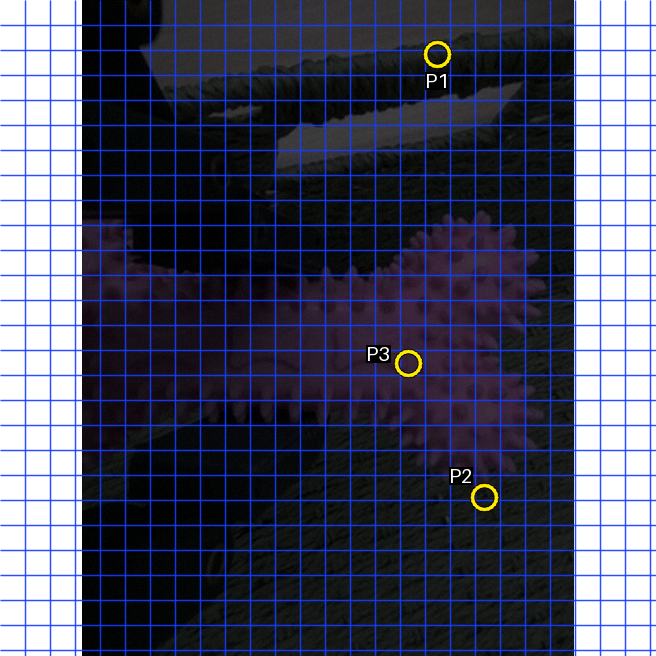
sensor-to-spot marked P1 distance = 4 inches
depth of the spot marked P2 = 8 inches
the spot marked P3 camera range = 3 inches
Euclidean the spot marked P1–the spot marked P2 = 7 inches
